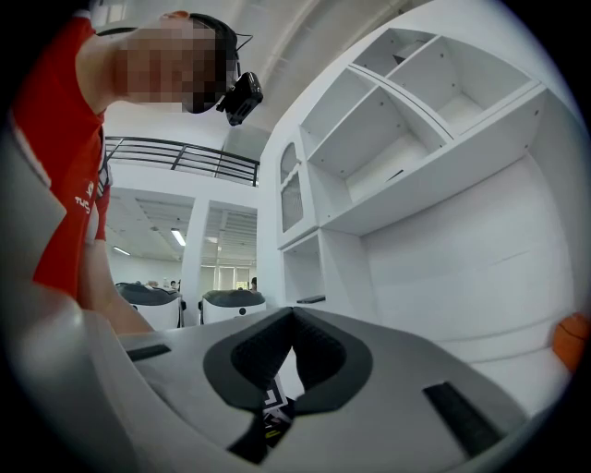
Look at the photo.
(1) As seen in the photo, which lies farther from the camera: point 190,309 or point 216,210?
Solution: point 216,210
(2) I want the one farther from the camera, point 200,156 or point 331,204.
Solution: point 200,156
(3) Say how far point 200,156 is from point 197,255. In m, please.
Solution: 1.79
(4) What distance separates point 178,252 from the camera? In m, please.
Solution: 3.92
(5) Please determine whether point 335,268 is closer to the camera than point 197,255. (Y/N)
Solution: Y.
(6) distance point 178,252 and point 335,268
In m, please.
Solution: 5.45
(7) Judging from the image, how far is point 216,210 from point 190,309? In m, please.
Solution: 1.54
